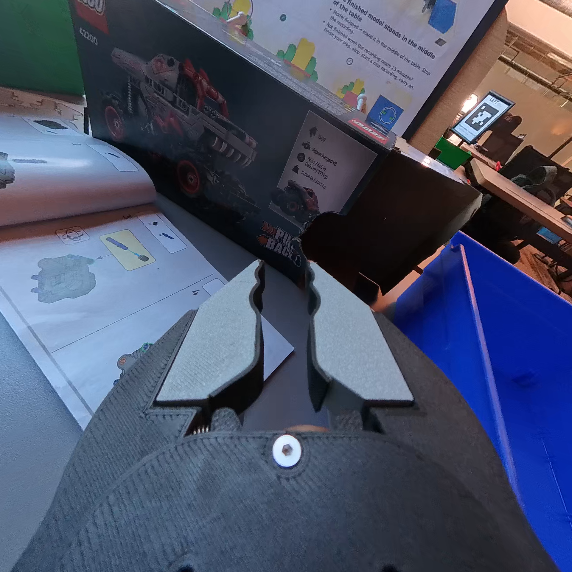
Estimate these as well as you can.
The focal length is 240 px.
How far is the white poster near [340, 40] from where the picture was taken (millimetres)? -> About 258 millimetres.
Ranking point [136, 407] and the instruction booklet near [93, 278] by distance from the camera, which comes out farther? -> The instruction booklet near [93, 278].
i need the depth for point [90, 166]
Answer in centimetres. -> About 19.1 centimetres.
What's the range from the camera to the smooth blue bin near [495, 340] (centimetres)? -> About 28.1 centimetres.
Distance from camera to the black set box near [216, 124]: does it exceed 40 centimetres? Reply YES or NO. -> NO.
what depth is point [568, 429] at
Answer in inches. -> About 9.3 inches.
